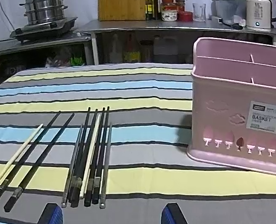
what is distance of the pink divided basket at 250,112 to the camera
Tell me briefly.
Around 27.3 cm.
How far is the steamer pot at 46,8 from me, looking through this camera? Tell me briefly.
Close to 138.2 cm.
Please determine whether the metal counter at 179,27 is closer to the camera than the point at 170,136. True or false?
false
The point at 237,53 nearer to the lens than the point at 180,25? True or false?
true
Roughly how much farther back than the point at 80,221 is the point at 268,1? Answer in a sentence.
The point at 268,1 is farther by 93.0 cm.
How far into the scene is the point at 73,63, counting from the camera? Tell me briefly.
139.3 cm from the camera.
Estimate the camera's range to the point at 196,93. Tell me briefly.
Roughly 29.3 cm from the viewpoint.
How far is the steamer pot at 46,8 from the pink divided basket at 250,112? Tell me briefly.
Around 142.5 cm, point to point.
